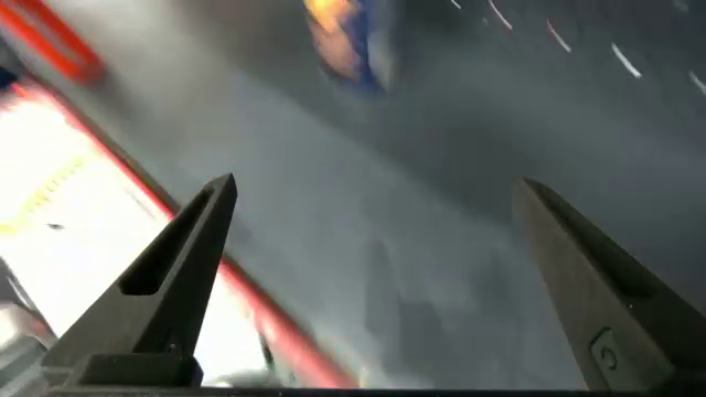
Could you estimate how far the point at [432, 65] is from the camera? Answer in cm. 36.9 centimeters
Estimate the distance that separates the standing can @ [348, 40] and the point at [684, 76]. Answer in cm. 29.3 centimeters
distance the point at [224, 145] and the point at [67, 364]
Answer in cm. 31.1 centimeters
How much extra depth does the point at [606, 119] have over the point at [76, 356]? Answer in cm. 24.8 centimeters
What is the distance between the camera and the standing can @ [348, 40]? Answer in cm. 30.2 centimeters
